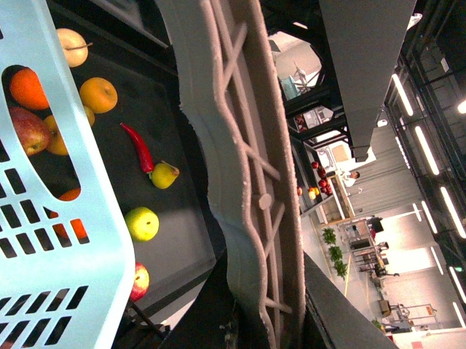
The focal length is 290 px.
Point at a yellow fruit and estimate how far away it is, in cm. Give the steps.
Location: (164, 174)
Edges: (158, 187), (169, 165)
Apparent size = sqrt((169 - 158)^2 + (187 - 165)^2) = 25 px
Actual size ≈ 6.9 cm
Depth = focal length * actual size / apparent size = 290 * 6.9 / 25 = 80.0 cm
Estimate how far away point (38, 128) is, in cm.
48.2
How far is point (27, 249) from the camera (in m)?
0.239
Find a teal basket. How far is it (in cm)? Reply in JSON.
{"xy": [65, 290], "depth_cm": 22.0}
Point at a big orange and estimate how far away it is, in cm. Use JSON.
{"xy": [60, 232], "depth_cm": 24.2}
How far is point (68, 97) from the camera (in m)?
0.198
